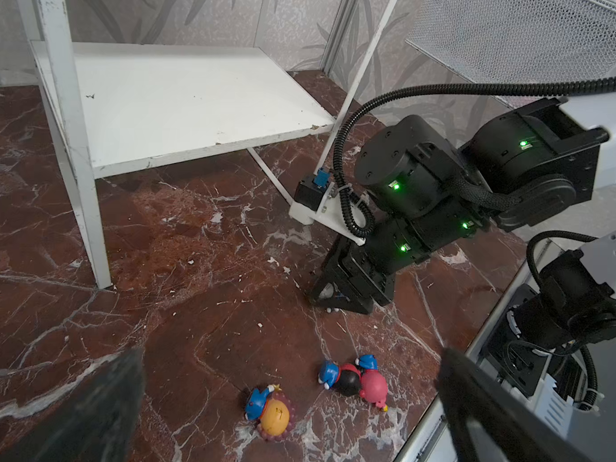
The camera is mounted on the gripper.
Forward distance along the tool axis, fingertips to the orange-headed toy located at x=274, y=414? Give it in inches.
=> 4.1 inches.
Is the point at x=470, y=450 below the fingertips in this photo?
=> Yes.
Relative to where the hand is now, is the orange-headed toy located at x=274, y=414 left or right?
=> Left.
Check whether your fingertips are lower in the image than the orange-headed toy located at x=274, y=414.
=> No.
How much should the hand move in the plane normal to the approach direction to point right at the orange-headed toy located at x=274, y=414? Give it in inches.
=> 0.5 inches to the left, 8.1 inches down.
